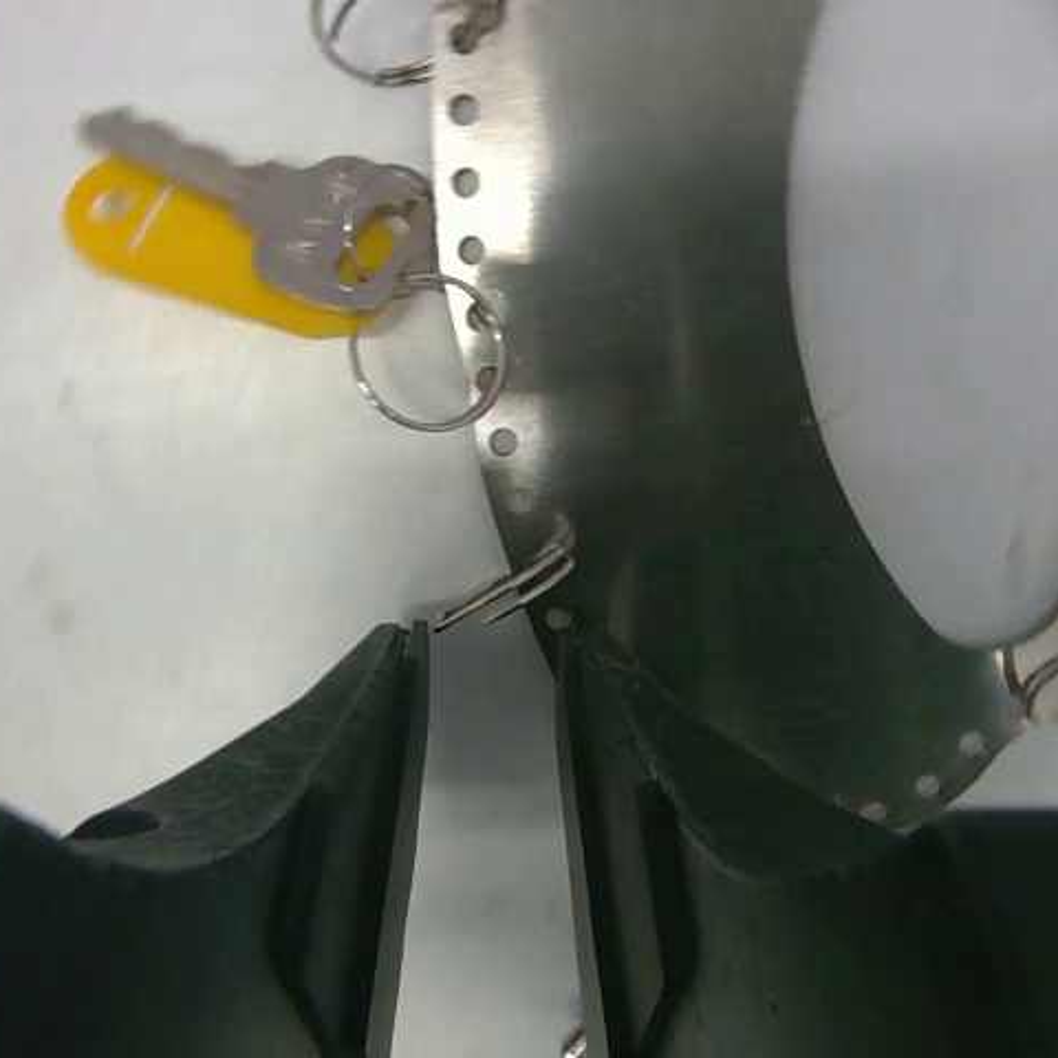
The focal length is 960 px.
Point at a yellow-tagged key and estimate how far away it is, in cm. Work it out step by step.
Pixel: (162, 236)
Endpoints: (199, 300), (235, 220)
Span in the image = sqrt((235 - 199)^2 + (300 - 220)^2) = 88 px
True span: about 1.3 cm
Depth = focal length * true span / span in the image = 960 * 1.3 / 88 = 14.2 cm
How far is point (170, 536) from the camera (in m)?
0.150
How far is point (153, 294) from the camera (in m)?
0.143
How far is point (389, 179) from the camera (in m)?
0.136
